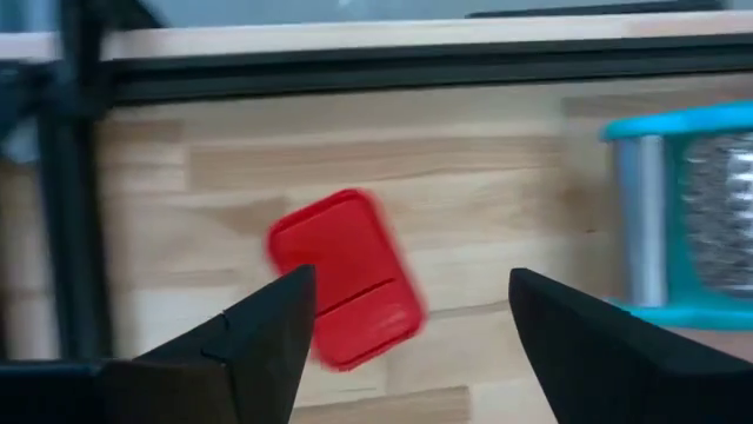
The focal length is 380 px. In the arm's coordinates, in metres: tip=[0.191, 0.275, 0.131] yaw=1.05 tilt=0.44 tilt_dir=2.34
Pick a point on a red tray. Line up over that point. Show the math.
Red tray: pixel (331, 236)
Going straight down, the gripper lands at: (392, 272)
Gap right in the image: about -0.024 m
Gap up in the image: about 0.014 m
Image right, in the arm's axes = (cos(yaw), sin(yaw)) = (cos(1.05), sin(1.05)) = (0.498, 0.867)
Image up, in the arm's axes = (-sin(yaw), cos(yaw)) = (-0.867, 0.498)
Move = gap right * image right + gap up * image up = -0.024 * (0.498, 0.867) + 0.014 * (-0.867, 0.498) = (-0.024, -0.014) m
New position = tip + move = (0.191, 0.275) + (-0.024, -0.014) = (0.167, 0.261) m
Length of the move = sqrt((-0.024)^2 + (-0.014)^2) = 0.028 m
Lined up before the move (within 0.02 m)? 0.028 >= 0.02, so no
